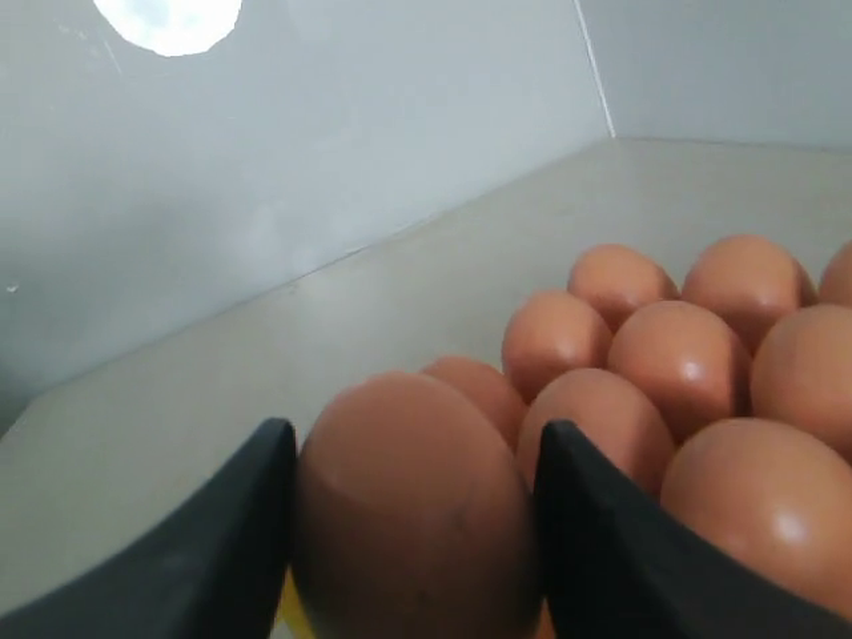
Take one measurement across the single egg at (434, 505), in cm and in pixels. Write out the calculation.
Real size ≈ 3.6 cm
Edge pixels: (297, 505), (527, 505)
Size in pixels = 527 - 297 = 230 px
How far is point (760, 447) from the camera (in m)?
0.137
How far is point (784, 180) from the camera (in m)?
0.468
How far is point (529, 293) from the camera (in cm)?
44.9
